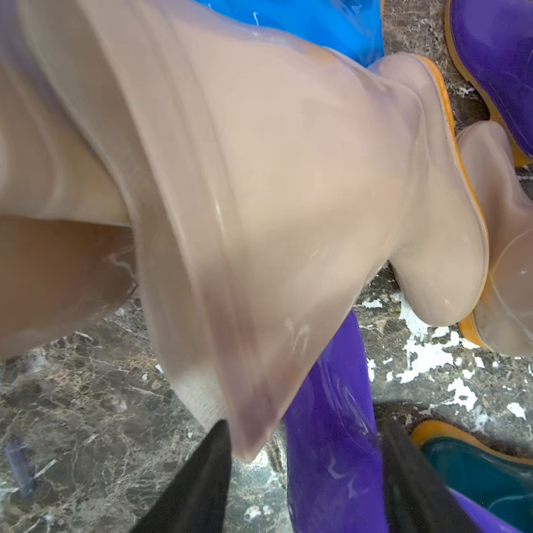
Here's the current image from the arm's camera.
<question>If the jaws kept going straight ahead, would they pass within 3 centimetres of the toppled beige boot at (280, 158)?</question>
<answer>No.</answer>
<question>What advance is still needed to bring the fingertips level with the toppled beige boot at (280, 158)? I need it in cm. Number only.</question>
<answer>4</answer>
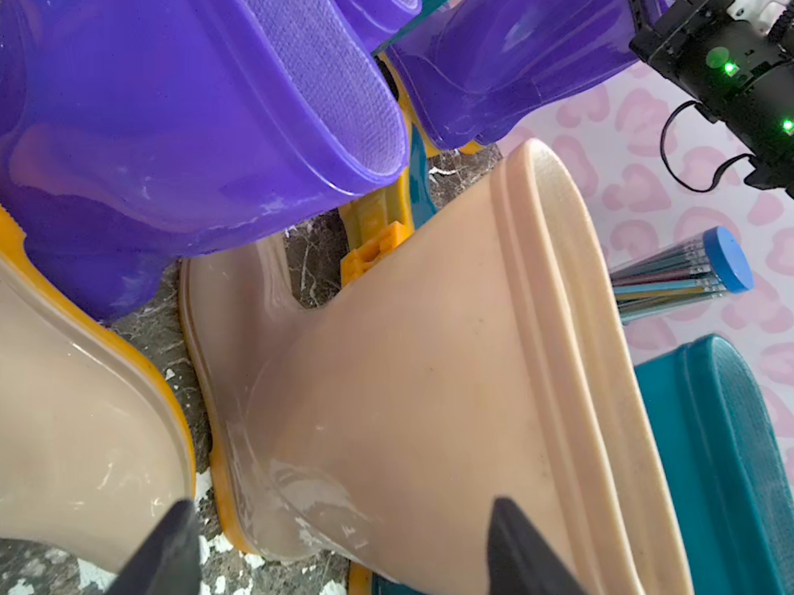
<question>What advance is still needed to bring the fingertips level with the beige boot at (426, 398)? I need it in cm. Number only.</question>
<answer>10</answer>
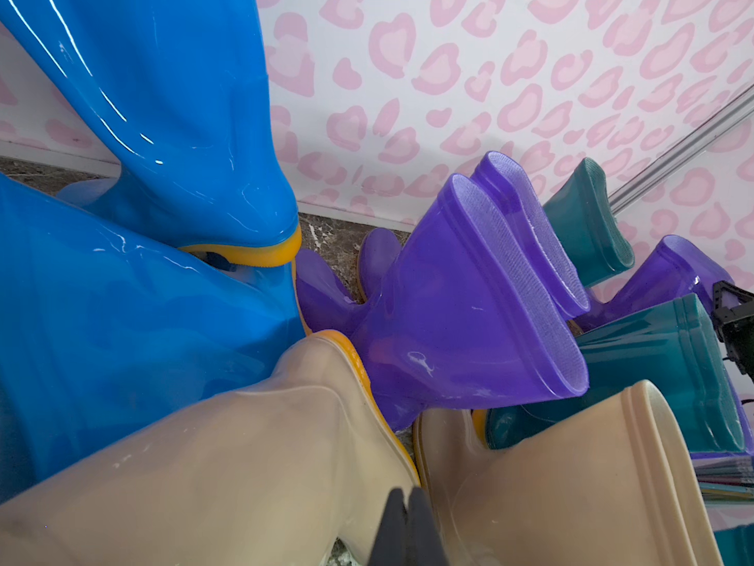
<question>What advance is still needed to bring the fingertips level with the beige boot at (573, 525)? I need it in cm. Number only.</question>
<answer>10</answer>
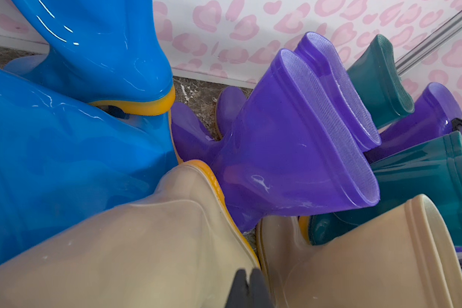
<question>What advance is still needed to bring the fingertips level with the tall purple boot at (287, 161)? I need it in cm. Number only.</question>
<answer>17</answer>
